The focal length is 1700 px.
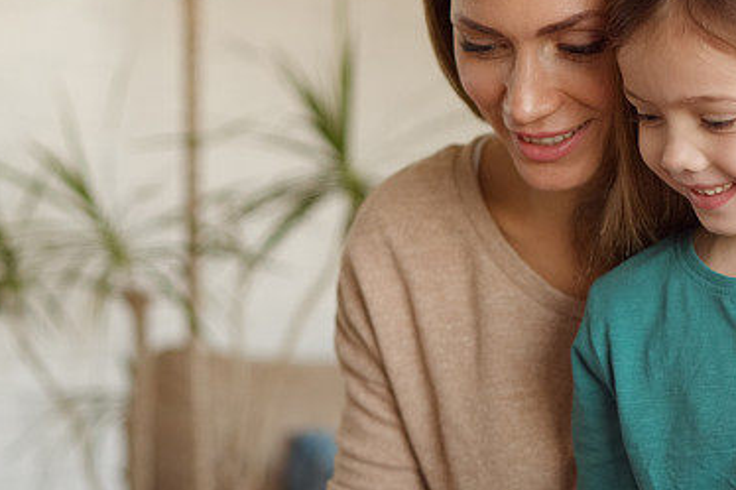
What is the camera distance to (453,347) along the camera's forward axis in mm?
1668

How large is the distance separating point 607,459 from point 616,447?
0.04 ft

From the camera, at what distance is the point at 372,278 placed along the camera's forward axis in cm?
171

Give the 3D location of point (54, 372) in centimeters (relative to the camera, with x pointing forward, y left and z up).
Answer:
(365, 67, -27)

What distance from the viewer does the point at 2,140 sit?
3.51 meters

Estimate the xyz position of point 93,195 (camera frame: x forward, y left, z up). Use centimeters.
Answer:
(355, 57, 10)

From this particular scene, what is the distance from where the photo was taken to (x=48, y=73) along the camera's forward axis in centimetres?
363

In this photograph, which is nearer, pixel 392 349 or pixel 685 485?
pixel 685 485

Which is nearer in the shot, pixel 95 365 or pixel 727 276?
pixel 727 276

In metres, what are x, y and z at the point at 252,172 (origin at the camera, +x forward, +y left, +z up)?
(4.39, 0.30, 0.19)

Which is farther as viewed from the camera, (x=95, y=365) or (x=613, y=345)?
(x=95, y=365)

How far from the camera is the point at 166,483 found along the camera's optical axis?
11.4 feet

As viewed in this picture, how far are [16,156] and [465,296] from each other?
204cm

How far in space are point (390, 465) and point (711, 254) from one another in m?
0.42

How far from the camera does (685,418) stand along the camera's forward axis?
1.37 m

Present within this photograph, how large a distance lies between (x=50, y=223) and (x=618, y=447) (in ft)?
7.51

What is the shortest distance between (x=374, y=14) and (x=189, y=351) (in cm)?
152

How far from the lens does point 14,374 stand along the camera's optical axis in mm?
3568

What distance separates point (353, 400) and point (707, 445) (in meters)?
0.47

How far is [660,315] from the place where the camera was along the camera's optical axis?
4.68 feet

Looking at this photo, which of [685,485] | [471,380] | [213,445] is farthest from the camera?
[213,445]

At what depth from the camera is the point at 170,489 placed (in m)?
3.48

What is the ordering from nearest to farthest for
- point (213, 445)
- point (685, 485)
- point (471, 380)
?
1. point (685, 485)
2. point (471, 380)
3. point (213, 445)
